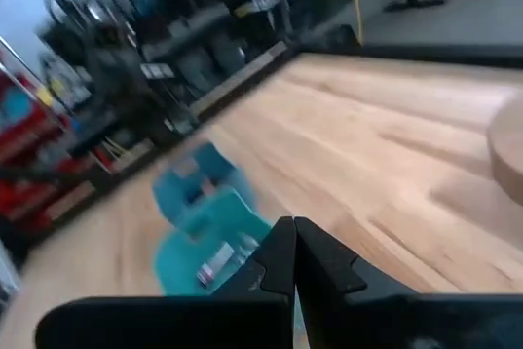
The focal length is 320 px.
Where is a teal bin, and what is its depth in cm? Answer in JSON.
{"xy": [220, 218], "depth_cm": 33.0}
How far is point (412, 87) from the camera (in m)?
0.404
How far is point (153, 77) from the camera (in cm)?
50.2
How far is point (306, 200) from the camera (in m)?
0.346
